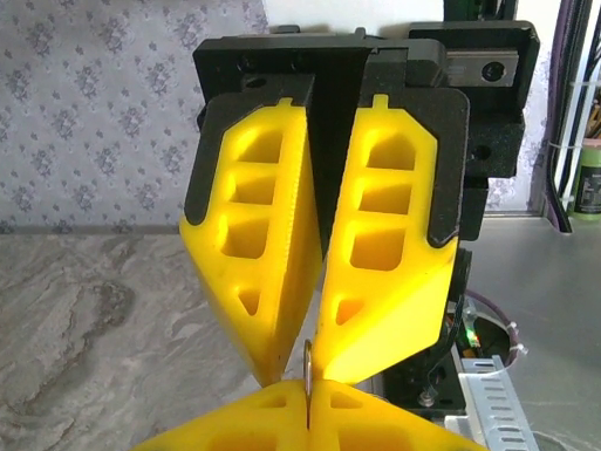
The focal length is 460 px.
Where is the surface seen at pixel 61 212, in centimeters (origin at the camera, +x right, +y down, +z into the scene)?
(-43.2, -2.3, 82.6)

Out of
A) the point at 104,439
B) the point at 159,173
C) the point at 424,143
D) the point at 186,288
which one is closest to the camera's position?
the point at 424,143

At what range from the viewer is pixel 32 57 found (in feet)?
2.32

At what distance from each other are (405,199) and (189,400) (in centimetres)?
38.5

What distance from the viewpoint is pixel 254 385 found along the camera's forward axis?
1.437 ft

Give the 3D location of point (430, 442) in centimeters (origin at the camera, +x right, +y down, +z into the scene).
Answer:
(1.9, 3.2, 6.6)

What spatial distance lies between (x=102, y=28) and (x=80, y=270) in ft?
1.17

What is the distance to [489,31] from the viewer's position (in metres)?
0.13

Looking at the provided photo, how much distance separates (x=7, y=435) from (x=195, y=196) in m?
0.42

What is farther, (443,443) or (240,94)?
(240,94)

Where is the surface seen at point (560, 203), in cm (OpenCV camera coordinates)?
(39.0, -3.3, 68.6)

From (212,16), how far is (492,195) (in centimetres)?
50.6

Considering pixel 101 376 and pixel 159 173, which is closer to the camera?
pixel 101 376

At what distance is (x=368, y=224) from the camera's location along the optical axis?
97 mm

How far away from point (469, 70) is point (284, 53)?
0.172 ft

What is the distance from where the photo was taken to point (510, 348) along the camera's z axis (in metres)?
0.46

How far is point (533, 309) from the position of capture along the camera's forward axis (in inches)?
20.44

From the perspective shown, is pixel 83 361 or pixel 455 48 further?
pixel 83 361

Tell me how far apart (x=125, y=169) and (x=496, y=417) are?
0.66m

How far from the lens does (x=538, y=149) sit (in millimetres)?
699

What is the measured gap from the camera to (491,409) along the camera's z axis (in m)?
0.40

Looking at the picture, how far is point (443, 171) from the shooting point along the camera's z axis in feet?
0.33

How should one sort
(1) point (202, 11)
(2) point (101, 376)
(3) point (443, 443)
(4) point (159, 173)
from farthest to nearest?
(4) point (159, 173) → (1) point (202, 11) → (2) point (101, 376) → (3) point (443, 443)
